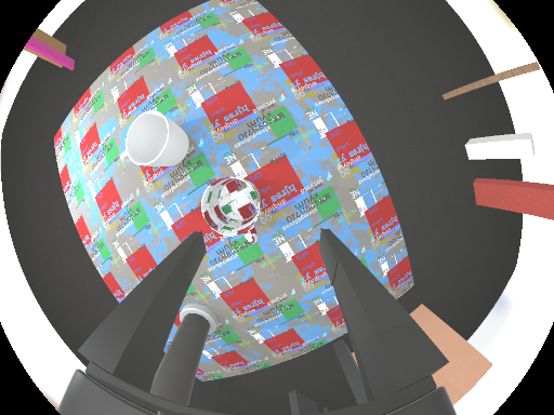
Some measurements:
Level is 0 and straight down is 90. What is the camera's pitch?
81°

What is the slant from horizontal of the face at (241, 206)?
0°

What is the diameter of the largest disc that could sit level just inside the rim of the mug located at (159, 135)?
0.081 m

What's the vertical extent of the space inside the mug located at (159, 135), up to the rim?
0.088 m

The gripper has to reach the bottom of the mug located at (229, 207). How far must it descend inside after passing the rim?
0.094 m

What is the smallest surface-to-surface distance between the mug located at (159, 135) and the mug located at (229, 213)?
0.090 m

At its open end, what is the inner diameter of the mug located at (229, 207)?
0.075 m

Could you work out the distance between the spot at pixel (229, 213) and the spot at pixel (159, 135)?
0.212 m

